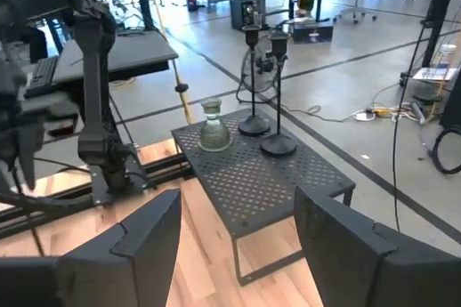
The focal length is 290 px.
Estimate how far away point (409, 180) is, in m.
1.764
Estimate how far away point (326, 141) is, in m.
2.193
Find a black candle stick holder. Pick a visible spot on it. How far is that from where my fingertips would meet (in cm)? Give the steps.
Where the fingertips would meet: pixel (240, 197), depth ≈ 10.9 cm
Black candle stick holder: pixel (279, 143), depth ≈ 54.1 cm
Ahead = object depth − fingertip depth = 54.1 − 10.9 = 43.2 cm
Right of the fingertips ≈ 11.5 cm
Down from the fingertips ≈ -2.7 cm
Straight-line distance = √(ahead² + right² + down²) = √(43.2² + 11.5² + (-2.7)²) = 44.8 cm
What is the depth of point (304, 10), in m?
4.499
